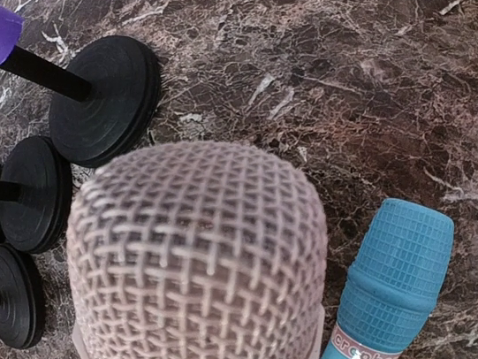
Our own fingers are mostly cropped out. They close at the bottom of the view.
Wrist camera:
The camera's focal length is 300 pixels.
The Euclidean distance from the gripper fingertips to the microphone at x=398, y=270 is 0.082 metres.
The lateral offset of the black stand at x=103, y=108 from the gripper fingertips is 0.069 metres to the left.
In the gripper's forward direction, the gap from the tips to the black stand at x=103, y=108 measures 0.149 metres.
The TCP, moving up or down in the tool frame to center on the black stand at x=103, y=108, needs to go 0.059 metres up.
